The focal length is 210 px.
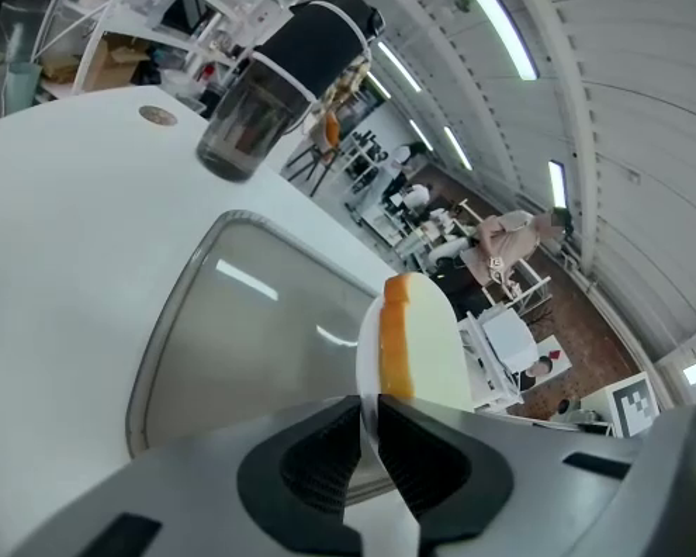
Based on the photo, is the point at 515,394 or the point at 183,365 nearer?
the point at 183,365

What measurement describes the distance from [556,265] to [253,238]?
4775mm

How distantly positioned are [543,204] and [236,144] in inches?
183.25

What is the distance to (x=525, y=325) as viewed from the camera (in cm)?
106.9

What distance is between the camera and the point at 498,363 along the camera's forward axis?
3.666 ft

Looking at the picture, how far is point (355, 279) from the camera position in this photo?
332mm

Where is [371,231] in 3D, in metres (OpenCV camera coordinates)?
(0.411, -0.831, 3.677)

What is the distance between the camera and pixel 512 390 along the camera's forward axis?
0.992 m

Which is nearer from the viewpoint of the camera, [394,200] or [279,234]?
[279,234]

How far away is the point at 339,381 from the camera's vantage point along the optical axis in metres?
0.188

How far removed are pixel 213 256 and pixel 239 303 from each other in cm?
4.7

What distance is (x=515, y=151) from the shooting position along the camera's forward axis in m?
2.706

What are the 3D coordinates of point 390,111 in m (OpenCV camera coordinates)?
(1.007, -4.373, 4.714)

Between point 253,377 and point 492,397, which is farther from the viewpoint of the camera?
point 492,397

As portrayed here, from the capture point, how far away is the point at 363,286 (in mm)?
338

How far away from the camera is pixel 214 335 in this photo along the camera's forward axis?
131 mm

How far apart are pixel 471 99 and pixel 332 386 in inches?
168.90

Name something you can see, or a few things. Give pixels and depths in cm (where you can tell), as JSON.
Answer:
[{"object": "thin plate", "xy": [366, 349]}, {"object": "bread", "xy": [429, 341]}, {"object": "tray", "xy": [245, 335], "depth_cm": 14.9}]
